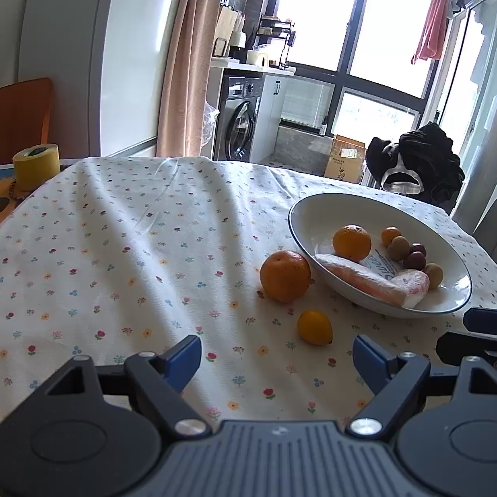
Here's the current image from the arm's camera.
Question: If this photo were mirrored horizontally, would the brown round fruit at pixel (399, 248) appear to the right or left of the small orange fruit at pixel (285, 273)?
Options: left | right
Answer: left

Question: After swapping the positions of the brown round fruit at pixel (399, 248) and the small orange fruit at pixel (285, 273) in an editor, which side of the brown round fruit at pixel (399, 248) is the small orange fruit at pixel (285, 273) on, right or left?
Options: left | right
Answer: right

